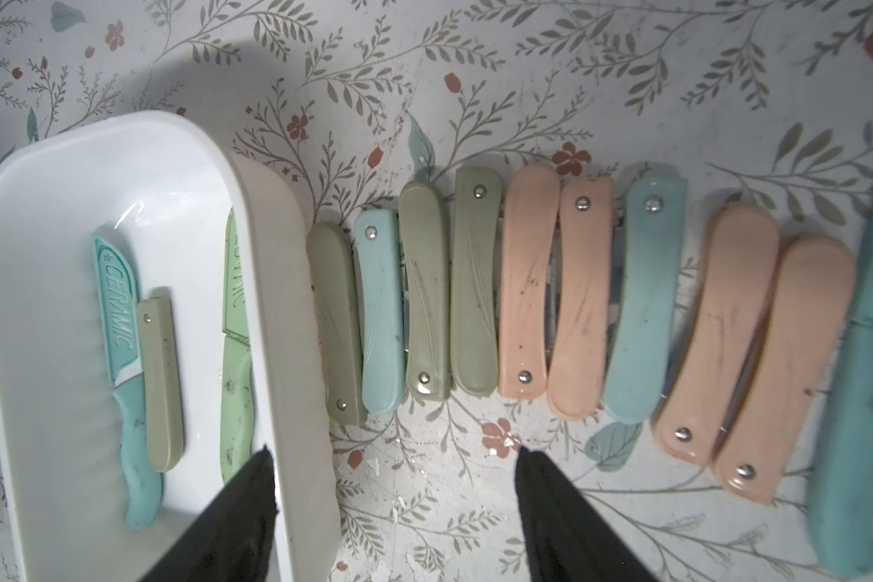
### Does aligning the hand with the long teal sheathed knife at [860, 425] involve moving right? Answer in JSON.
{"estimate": true}

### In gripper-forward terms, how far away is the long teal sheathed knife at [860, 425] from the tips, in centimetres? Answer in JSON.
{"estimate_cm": 4.1}

